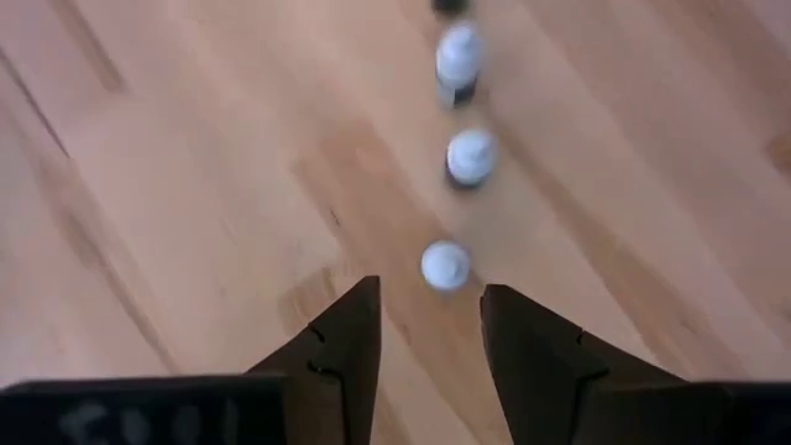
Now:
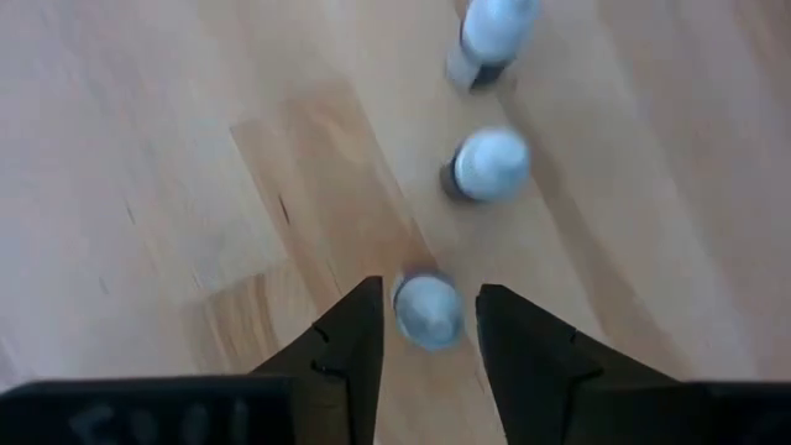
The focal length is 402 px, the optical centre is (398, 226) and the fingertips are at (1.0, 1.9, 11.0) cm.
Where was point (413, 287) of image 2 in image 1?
[433, 248]
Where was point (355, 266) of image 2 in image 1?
[393, 250]
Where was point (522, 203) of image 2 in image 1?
[508, 182]
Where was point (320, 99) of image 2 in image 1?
[348, 134]
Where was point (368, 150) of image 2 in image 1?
[388, 165]
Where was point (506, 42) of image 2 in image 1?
[465, 71]
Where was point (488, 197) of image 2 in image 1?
[476, 180]
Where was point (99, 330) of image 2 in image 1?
[222, 319]
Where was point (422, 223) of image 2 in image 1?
[436, 210]
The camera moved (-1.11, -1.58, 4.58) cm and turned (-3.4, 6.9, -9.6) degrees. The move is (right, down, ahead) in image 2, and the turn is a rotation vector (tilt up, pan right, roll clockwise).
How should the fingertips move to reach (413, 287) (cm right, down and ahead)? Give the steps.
Match in image 1: (433, 248)
Lens distortion: small
Corrected for the turn = (433, 248) rotated by (3.4, -6.9, 9.6) degrees = (383, 226)
Shift in y = 226 - 287 = -61 px
Pixels from centre = 226 - 226 = 0 px
Depth = (focal length * move down - pixels from centre * move ahead) / shift = (402 * (-1.58) - 0 * 4.58) / (-61) = (-635.16 - 0) / (-61) = -635.16 / (-61) = 10.4 cm
Right of the camera = (x - centre x) * depth / focal length = (413 - 398) * 10.4 / 402 = 0.4 cm
Down from the camera = (y - centre y) * depth / focal length = (287 - 226) * 10.4 / 402 = 1.6 cm
From the fingertips = (right, down, depth) - fingertips = (0.4, 1.6, 10.4) - (1.0, 1.9, 11.0) = (-0.6, -0.3, -0.6) cm
Between the fingers? yes
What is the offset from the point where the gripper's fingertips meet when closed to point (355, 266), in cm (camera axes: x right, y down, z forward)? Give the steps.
Match in image 1: (393, 250)
Lens distortion: small
Corrected for the turn = (393, 250) rotated by (3.4, -6.9, 9.6) degrees = (343, 221)
Shift in y = 221 - 266 = -45 px
Pixels from centre = 221 - 226 = -5 px
Depth = (focal length * move down - pixels from centre * move ahead) / shift = (402 * (-1.58) - (-5) * 4.58) / (-45) = (-635.16 - (-22.9)) / (-45) = -612.26 / (-45) = 13.6 cm
Right of the camera = (x - centre x) * depth / focal length = (355 - 398) * 13.6 / 402 = -1.5 cm
Down from the camera = (y - centre y) * depth / focal length = (266 - 226) * 13.6 / 402 = 1.4 cm
From the fingertips = (right, down, depth) - fingertips = (-1.5, 1.4, 13.6) - (1.0, 1.9, 11.0) = (-2.5, -0.5, 2.6) cm
Between the fingers? no
